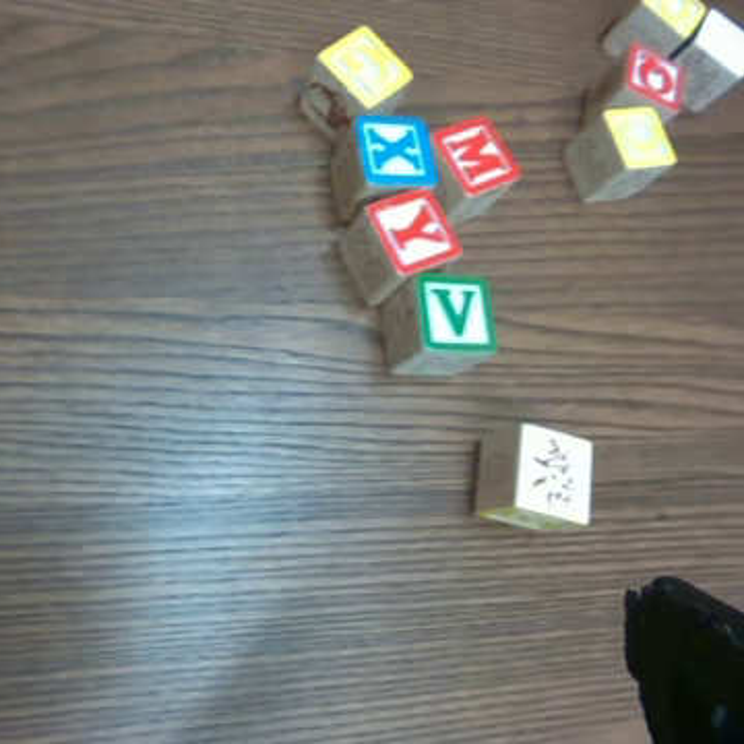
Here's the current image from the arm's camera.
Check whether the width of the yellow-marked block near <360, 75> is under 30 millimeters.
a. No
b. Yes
a
